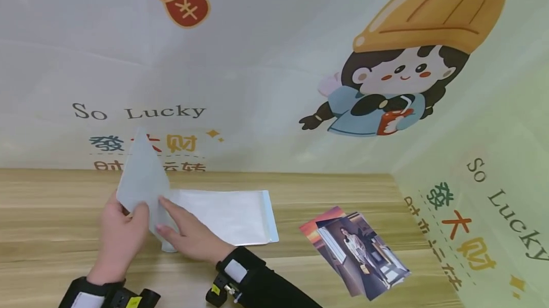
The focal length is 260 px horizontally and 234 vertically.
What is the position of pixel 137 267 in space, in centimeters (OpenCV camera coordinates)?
(-25.6, 23.7, 47.8)

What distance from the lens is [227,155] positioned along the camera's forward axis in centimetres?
61.8

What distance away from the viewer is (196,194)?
568 millimetres

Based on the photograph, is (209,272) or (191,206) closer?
(209,272)

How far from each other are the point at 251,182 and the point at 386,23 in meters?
0.46

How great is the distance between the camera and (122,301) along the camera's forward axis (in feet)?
1.01

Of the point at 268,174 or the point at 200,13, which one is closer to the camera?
the point at 200,13

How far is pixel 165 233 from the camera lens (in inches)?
16.36

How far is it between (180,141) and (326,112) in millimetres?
307

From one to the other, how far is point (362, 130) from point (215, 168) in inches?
14.08

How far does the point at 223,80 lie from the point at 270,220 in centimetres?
34.5

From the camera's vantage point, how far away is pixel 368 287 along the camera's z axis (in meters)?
0.53

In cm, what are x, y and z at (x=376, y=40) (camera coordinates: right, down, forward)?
(14.9, -18.6, 40.4)

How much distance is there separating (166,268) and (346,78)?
494mm

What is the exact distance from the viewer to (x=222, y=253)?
1.326ft

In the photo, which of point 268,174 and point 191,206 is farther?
point 268,174

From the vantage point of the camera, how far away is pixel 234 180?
0.66 m

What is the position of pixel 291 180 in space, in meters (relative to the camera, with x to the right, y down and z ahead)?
(0.044, 0.078, 0.697)

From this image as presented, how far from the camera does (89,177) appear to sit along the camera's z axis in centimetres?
59.6

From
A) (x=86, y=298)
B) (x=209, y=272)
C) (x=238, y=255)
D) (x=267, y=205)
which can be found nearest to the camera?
(x=86, y=298)

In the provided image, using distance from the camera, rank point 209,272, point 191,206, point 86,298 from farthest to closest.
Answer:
point 191,206 → point 209,272 → point 86,298

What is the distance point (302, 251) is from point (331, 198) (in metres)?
0.18

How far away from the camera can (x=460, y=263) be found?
21.40 inches
